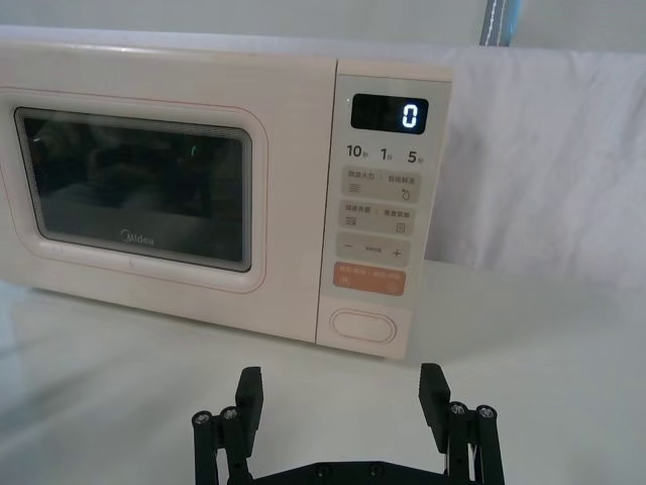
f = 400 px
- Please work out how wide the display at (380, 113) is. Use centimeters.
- I'd estimate 2.3 centimeters.
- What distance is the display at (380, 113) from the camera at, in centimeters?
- Approximately 28.0 centimeters.
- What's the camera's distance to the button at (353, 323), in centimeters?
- That's 34.7 centimeters.
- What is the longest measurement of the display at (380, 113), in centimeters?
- I'd guess 5.1 centimeters.
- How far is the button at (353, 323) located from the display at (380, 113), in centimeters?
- I'd say 17.5 centimeters.
